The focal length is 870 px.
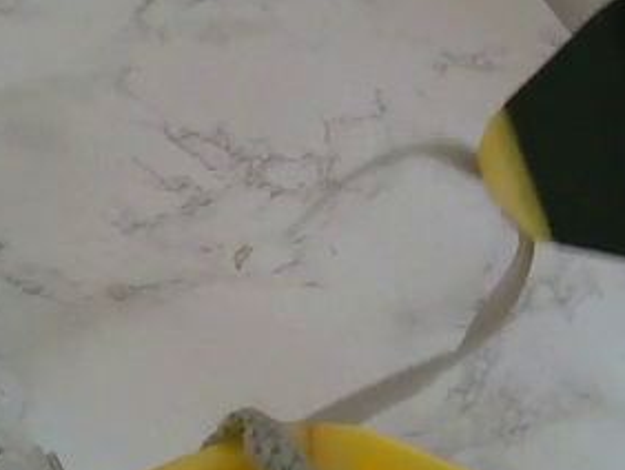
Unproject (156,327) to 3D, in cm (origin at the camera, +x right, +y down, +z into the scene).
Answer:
(-5.4, 3.2, 30.2)

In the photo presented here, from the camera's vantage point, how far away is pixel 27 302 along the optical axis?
27.9cm

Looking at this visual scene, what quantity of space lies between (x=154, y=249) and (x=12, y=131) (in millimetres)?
66

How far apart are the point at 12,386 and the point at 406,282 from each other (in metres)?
0.19

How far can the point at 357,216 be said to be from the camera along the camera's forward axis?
1.303 ft

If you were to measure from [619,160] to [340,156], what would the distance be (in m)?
0.24

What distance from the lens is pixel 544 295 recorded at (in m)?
0.45

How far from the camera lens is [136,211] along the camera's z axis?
1.063 ft

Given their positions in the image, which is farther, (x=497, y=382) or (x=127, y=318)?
(x=497, y=382)

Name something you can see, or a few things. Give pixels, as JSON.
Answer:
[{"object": "lace", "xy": [473, 327]}]

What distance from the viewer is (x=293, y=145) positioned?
398mm

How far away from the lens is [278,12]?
0.45m

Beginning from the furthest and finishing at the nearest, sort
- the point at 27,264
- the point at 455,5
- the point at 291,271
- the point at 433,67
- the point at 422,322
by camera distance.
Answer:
the point at 455,5
the point at 433,67
the point at 422,322
the point at 291,271
the point at 27,264

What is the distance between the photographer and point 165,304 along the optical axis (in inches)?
12.19

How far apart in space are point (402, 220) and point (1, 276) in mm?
199

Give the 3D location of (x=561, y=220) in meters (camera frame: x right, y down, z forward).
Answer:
(0.057, -0.003, 0.200)

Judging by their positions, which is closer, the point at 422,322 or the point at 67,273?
the point at 67,273

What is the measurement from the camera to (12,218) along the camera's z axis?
291 mm
